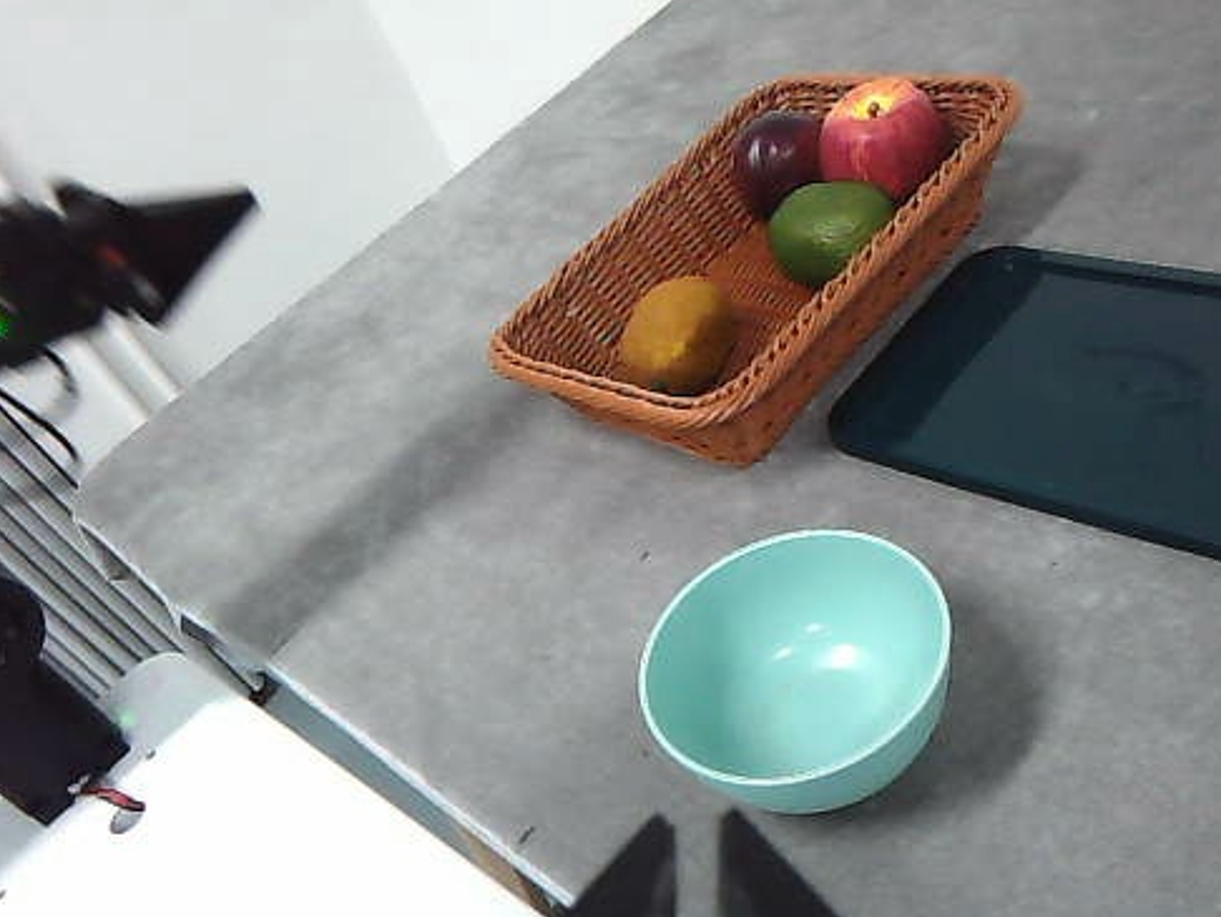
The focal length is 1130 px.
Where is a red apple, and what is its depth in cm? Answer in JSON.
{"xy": [885, 136], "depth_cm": 61.0}
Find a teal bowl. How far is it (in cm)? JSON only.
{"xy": [797, 664], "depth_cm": 47.5}
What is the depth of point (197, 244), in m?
0.522
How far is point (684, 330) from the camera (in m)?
0.591
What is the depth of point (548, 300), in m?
0.648
